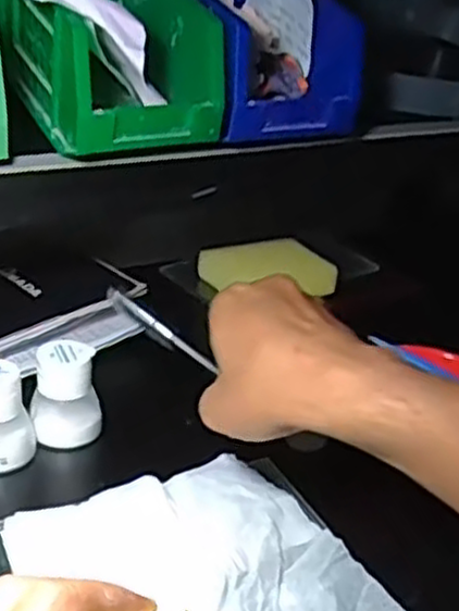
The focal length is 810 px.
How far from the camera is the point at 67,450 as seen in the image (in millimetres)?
543

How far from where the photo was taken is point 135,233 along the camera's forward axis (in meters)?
0.85

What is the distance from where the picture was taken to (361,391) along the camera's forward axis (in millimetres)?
363

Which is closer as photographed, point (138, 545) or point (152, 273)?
point (138, 545)

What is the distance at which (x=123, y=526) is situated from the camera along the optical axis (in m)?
0.45

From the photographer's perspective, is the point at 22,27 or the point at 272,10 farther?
the point at 272,10

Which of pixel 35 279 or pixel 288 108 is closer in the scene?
pixel 288 108

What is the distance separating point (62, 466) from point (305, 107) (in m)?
0.30

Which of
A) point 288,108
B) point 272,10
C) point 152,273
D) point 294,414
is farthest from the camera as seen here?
point 152,273

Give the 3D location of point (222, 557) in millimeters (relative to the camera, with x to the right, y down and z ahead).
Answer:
(-4, 136, 427)

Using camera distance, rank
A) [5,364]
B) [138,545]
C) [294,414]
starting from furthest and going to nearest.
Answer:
[5,364]
[138,545]
[294,414]

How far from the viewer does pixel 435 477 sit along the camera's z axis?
0.36 m

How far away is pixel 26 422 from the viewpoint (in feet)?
1.71

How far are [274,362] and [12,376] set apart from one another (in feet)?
0.64

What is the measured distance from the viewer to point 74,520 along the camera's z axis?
0.46 m

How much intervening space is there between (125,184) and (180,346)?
374 millimetres

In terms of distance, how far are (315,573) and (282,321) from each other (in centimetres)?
13.8

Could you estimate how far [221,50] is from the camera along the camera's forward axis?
517mm

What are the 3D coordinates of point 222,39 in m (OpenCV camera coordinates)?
(-0.005, -0.161, 0.515)

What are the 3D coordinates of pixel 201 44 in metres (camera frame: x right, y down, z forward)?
(-0.018, -0.162, 0.524)

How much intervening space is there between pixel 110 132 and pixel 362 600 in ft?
1.01

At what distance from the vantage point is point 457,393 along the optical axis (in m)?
0.35

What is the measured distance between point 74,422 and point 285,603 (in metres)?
0.21
